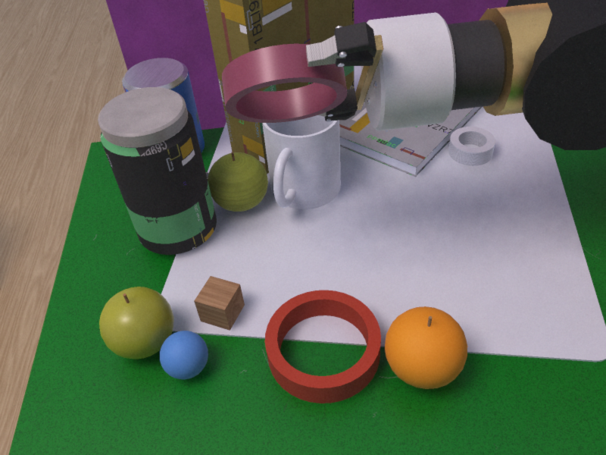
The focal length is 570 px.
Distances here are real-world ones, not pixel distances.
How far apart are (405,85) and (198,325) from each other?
0.920ft

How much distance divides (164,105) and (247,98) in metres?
0.096

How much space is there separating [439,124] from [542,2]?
0.902ft

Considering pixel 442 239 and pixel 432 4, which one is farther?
pixel 432 4

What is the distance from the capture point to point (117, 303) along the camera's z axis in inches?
18.45

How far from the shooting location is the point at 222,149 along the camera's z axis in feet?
2.309

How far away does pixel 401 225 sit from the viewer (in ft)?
1.937

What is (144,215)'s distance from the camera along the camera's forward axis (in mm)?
538

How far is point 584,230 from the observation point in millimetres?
573

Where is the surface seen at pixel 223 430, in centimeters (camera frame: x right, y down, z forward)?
(-6.2, 16.0, 44.6)

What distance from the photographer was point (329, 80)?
1.281 feet

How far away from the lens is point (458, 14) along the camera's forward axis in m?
1.020

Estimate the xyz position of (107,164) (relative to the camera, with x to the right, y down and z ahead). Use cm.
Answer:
(-24.3, -7.7, 70.0)

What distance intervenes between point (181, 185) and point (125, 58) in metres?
0.591

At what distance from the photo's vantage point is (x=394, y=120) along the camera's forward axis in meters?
0.412

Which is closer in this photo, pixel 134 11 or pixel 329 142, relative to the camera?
pixel 329 142

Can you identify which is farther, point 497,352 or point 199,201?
point 199,201

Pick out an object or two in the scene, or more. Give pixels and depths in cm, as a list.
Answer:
- mug (304,161): 57.1 cm
- ball (183,355): 45.5 cm
